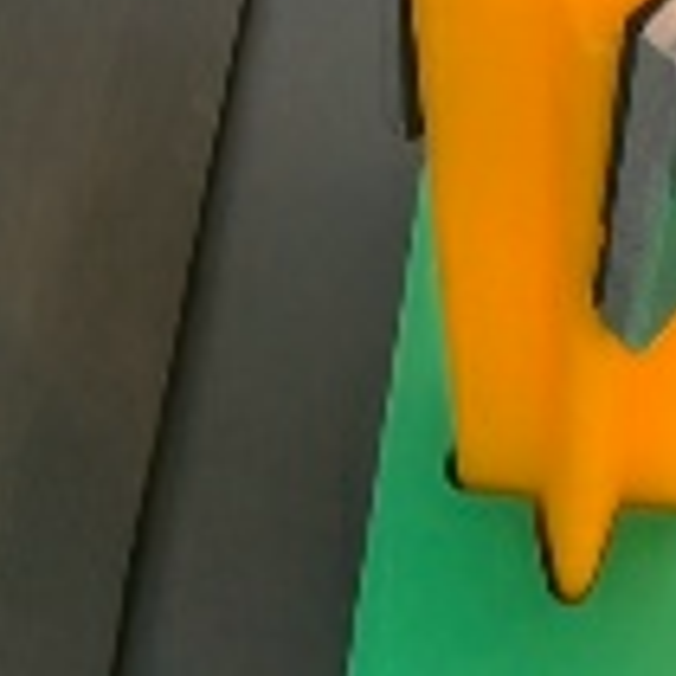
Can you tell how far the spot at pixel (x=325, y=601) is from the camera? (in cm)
It's 26.6 cm away.
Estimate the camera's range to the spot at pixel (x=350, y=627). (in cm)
Around 26.1 cm.
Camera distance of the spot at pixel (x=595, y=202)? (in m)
Roughly 0.130 m.
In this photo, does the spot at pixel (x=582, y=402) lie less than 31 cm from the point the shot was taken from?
Yes
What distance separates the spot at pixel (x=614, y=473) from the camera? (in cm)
The spot at pixel (x=614, y=473) sits about 17.9 cm away.
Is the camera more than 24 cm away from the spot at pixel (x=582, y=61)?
No
